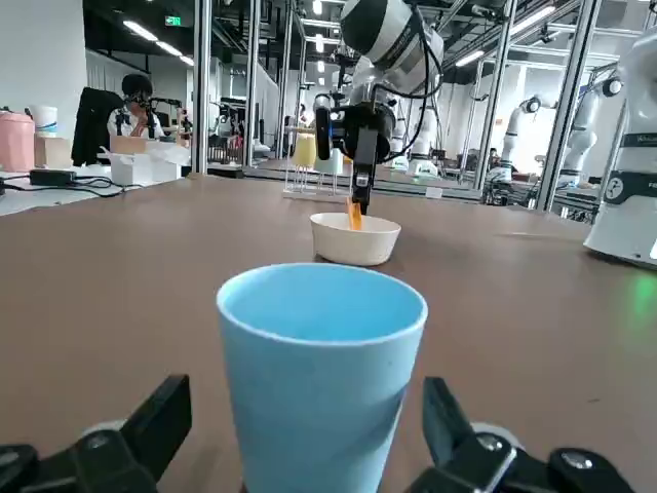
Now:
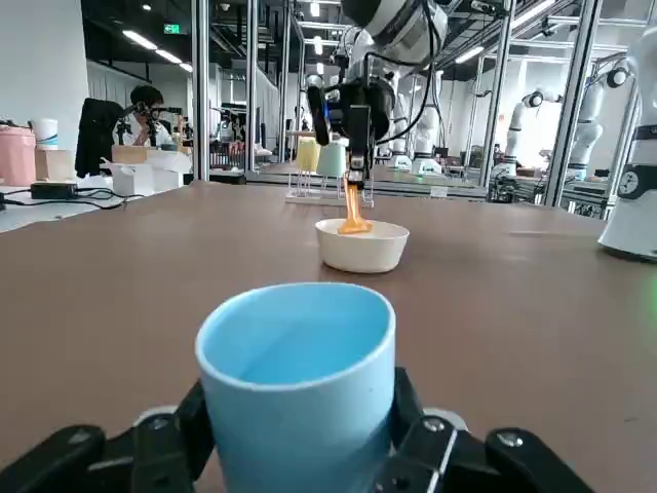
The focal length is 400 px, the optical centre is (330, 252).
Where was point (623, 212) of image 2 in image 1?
[608, 216]
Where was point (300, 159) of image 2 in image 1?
[297, 156]
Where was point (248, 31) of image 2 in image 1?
[250, 28]
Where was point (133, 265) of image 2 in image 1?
[133, 250]
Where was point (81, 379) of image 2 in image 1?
[86, 350]
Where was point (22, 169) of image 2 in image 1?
[21, 155]
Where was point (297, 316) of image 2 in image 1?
[291, 290]
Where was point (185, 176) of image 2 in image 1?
[183, 168]
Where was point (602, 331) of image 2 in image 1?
[579, 325]
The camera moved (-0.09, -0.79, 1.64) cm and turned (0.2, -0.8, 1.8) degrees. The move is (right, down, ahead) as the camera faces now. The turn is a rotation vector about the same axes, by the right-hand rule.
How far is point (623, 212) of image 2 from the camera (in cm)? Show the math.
Same point in image 1: (608, 216)
Lens distortion: small
Corrected for the turn = (608, 216) rotated by (-0.2, 0.8, -1.8) degrees = (615, 208)
Disparity in x = 615 - 623 = -8 px, too small to triangulate
Depth by eye: about 64.9 cm
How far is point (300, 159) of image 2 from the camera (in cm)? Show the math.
Same point in image 1: (297, 156)
Lens distortion: small
Corrected for the turn = (297, 156) rotated by (-0.2, 0.8, -1.8) degrees = (300, 159)
Disparity in x = 300 - 300 = 0 px, too small to triangulate
Depth by eye: about 110.1 cm
